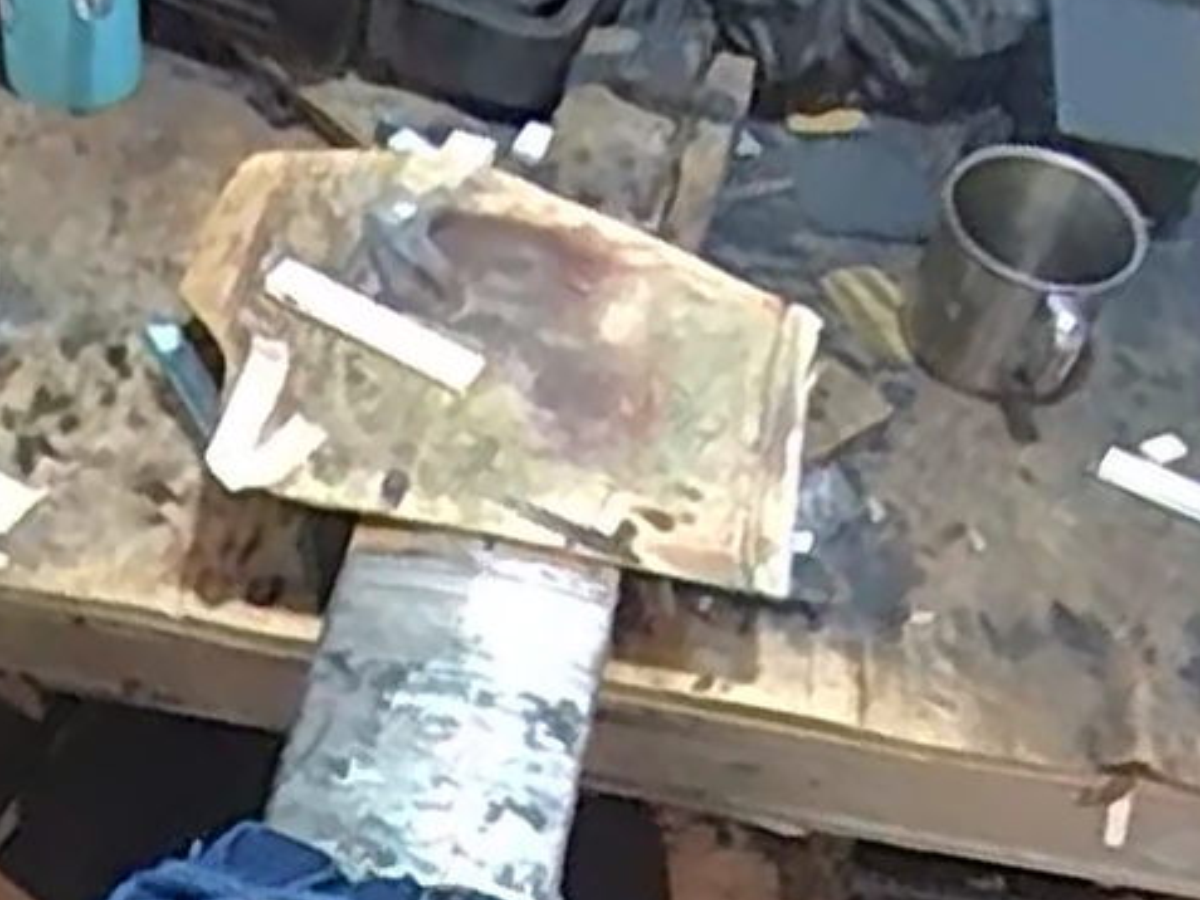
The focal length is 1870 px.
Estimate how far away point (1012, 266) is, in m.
0.764
